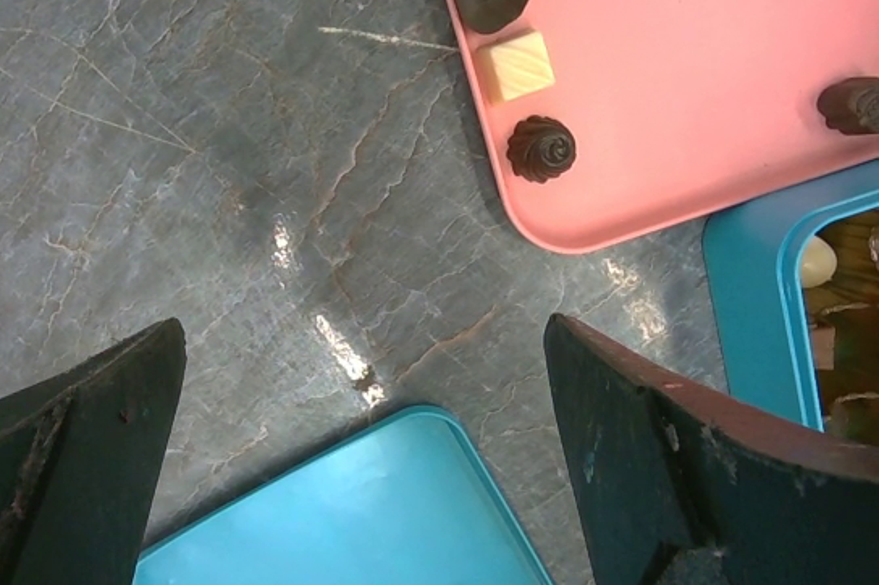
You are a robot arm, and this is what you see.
If the photo were flipped upside down, which of the dark ridged swirl at x=542, y=147 or the flat teal lid at x=346, y=542 would end up nearer the top edge?
the flat teal lid
Which of the flat teal lid at x=346, y=542 or the dark ridged swirl at x=542, y=147 survives longer if the picture is cropped downward from its top?
the flat teal lid
Trimming one side off the image so that the smooth pink tray at x=685, y=25 stays in, which side goes, the right or left?
left
To keep the cream cube at x=516, y=67 from colliding with the flat teal lid at x=346, y=542, which sideways direction in the image should it not be moved, left or right?
left
If the flat teal lid at x=346, y=542 tows the dark ridged swirl at x=542, y=147 behind it, which way is the pair heading in the image, right or left?
left
